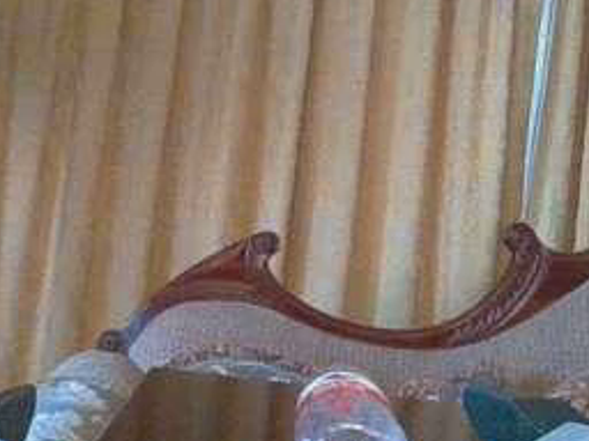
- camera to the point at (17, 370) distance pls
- 98.3 inches
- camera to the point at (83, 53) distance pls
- 99.0 inches
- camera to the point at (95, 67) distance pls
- 99.1 inches
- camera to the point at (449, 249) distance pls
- 100.6 inches
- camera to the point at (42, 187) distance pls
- 99.6 inches
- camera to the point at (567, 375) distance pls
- 76.6 inches
